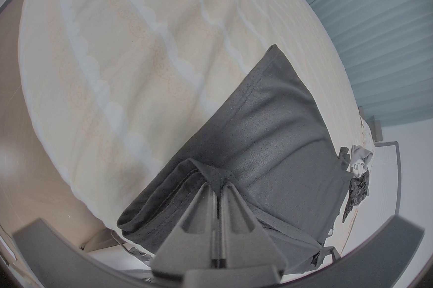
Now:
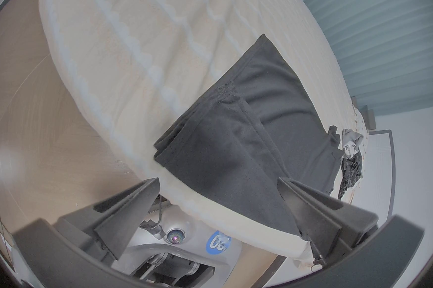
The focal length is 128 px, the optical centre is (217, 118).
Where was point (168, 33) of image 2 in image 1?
[140, 48]
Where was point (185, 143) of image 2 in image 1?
[161, 211]
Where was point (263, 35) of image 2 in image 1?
[274, 46]
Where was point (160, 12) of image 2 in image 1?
[133, 18]
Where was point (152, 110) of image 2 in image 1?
[114, 169]
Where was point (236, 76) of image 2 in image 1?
[238, 107]
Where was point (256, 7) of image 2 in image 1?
[264, 11]
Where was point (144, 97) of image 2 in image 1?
[102, 151]
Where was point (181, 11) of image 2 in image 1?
[163, 14]
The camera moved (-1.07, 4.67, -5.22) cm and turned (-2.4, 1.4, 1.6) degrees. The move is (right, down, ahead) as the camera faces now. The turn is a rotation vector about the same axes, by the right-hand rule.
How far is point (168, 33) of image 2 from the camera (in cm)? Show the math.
In image 1: (140, 48)
Lens distortion: too large to triangulate
Depth by eye ~ 14.8 cm
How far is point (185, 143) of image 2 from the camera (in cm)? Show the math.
In image 1: (161, 211)
Lens distortion: too large to triangulate
Depth by eye ~ 14.2 cm
